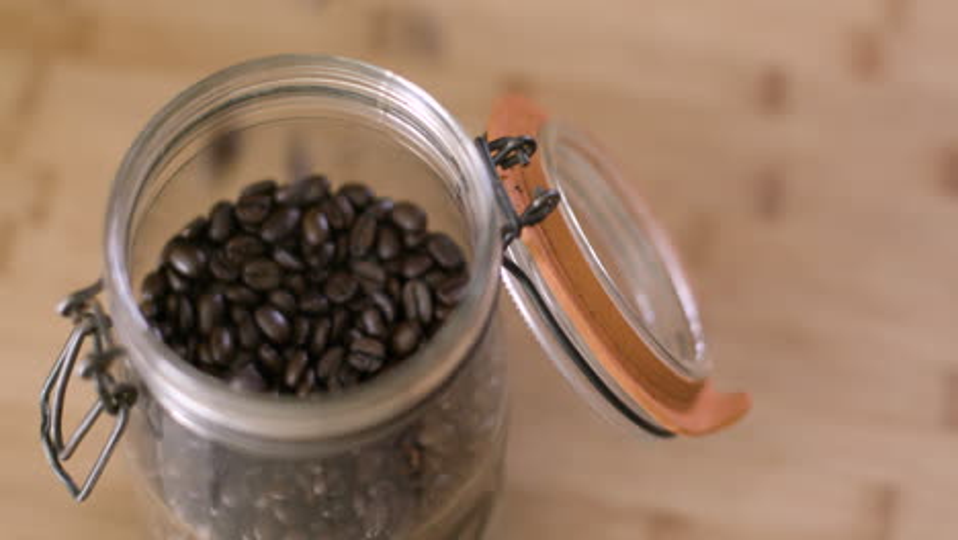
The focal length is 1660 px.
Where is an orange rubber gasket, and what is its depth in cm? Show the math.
Pixel: (598, 305)
Endpoints: (488, 125), (692, 432)
Size in pixels = √((692 - 488)² + (432 - 125)²) = 369 px
Actual size ≈ 9.6 cm
Depth = focal length × actual size / size in pixels = 1660 × 9.6 / 369 = 43.2 cm
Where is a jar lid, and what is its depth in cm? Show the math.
Pixel: (606, 285)
Endpoints: (508, 97), (684, 432)
Size in pixels = √((684 - 508)² + (432 - 97)²) = 378 px
Actual size ≈ 10.1 cm
Depth = focal length × actual size / size in pixels = 1660 × 10.1 / 378 = 44.4 cm
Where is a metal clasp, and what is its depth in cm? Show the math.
Pixel: (89, 371)
Endpoints: (76, 500), (97, 281)
Size in pixels = √((97 - 76)² + (500 - 281)²) = 220 px
Actual size ≈ 5.3 cm
Depth = focal length × actual size / size in pixels = 1660 × 5.3 / 220 = 40.0 cm
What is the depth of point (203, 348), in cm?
43.3
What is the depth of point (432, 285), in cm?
45.2
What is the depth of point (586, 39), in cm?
58.2
